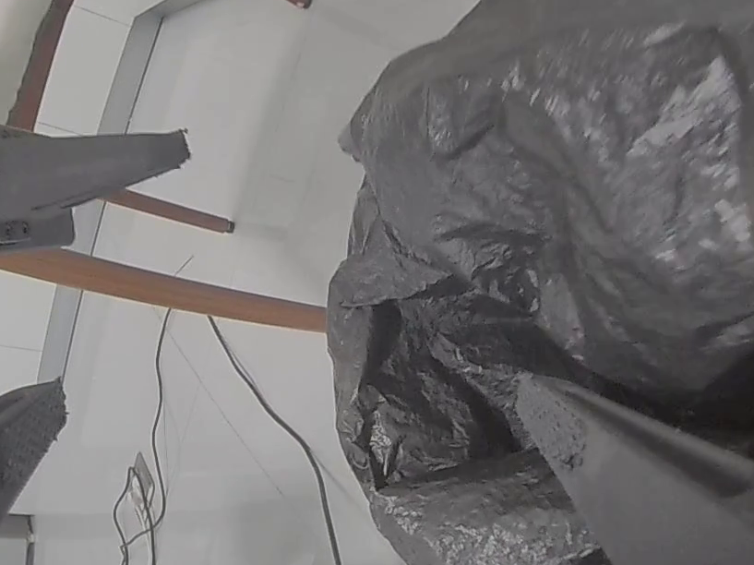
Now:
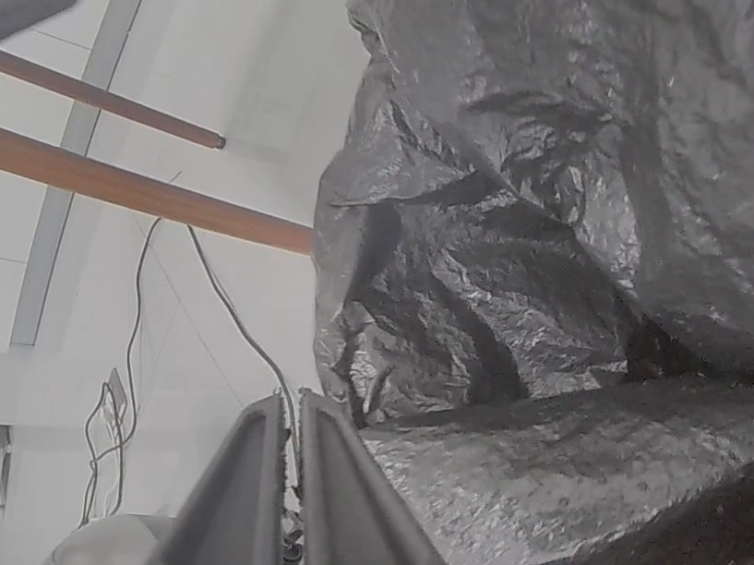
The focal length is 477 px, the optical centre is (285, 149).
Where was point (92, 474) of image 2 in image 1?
[123, 559]
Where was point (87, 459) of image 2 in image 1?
[117, 544]
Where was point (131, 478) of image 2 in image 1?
[164, 560]
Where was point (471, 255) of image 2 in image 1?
[462, 336]
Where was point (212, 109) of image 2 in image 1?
[219, 194]
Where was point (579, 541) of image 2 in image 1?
[557, 558]
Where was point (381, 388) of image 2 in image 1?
[396, 454]
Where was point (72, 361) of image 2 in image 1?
[94, 447]
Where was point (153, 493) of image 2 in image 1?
out of view
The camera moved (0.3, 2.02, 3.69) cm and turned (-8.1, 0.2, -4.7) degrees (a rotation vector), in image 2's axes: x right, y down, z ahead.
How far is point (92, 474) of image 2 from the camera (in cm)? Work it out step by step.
Same point in image 1: (123, 559)
Lens distortion: too large to triangulate
Depth by eye ~ 89.1 cm
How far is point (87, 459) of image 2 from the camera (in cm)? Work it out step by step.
Same point in image 1: (117, 544)
Lens distortion: too large to triangulate
Depth by eye ~ 93.4 cm
